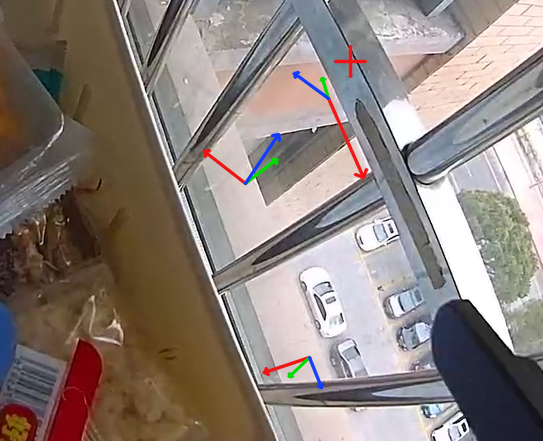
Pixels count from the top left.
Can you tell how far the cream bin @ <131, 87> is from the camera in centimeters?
Approx. 16.8 cm.

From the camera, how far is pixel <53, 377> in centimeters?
Approx. 14.3 cm.

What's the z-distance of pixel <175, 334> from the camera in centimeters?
Approx. 16.9 cm.

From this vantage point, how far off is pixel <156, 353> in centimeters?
Approx. 16.7 cm.

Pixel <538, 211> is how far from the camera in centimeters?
Approx. 20.5 cm.

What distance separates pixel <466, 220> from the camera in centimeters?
Approx. 24.0 cm.

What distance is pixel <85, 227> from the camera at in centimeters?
Approx. 20.2 cm.

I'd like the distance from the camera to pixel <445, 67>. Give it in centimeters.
Approx. 22.8 cm.

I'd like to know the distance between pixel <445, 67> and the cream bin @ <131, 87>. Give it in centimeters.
Approx. 15.1 cm.

